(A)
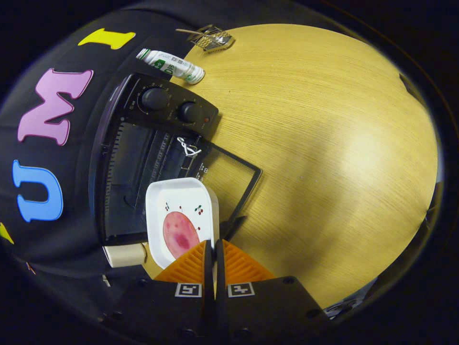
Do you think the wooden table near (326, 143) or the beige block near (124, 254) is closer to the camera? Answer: the wooden table
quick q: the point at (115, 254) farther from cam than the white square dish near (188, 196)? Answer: yes
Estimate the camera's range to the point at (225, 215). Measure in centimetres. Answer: about 27.1 cm
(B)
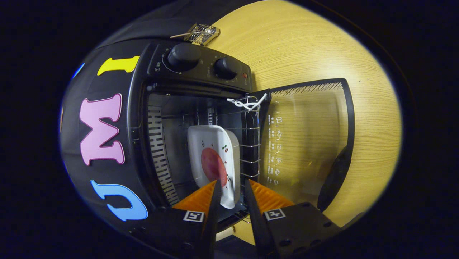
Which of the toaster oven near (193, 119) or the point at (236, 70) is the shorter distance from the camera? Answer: the point at (236, 70)
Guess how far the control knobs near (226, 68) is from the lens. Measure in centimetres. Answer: about 12.6 cm
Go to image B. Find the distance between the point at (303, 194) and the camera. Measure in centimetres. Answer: about 15.5 cm
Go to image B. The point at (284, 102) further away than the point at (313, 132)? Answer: yes
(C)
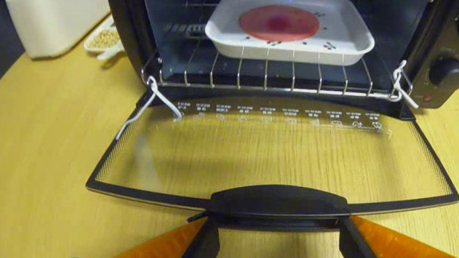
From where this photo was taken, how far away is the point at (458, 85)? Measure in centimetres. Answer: about 18.2 cm
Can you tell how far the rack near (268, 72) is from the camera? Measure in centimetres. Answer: about 22.1 cm
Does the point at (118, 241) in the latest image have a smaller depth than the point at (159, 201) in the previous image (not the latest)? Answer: no
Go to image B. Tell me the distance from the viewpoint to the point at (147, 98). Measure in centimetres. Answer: about 8.7 cm
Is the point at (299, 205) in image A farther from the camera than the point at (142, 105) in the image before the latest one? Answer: yes
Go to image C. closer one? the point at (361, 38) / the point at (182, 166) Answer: the point at (361, 38)
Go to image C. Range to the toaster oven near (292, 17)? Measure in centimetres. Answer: about 22.1 cm
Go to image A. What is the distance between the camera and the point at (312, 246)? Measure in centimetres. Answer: about 18.2 cm
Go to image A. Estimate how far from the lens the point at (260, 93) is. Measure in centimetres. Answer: about 24.9 cm
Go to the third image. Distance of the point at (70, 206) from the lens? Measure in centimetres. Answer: about 21.1 cm
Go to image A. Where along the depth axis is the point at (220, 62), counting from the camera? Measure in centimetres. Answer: about 30.9 cm
